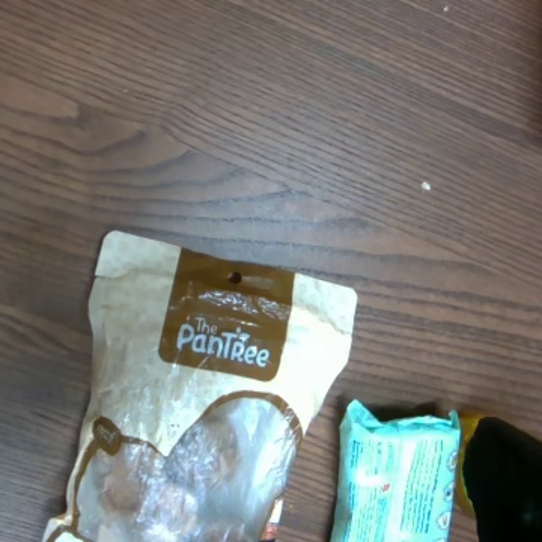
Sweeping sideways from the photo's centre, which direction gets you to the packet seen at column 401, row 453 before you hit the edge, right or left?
right
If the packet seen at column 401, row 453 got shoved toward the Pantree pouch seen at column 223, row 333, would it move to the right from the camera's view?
no
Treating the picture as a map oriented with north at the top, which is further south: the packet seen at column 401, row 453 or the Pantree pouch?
the packet
